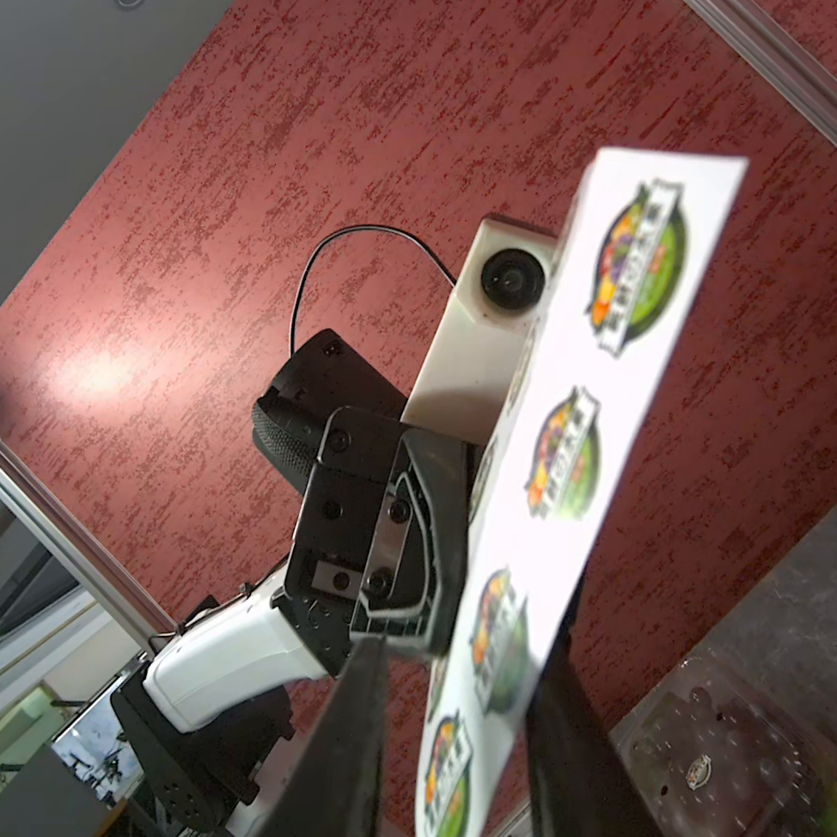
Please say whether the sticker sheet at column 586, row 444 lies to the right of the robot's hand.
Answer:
yep
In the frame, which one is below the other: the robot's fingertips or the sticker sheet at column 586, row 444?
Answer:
the robot's fingertips
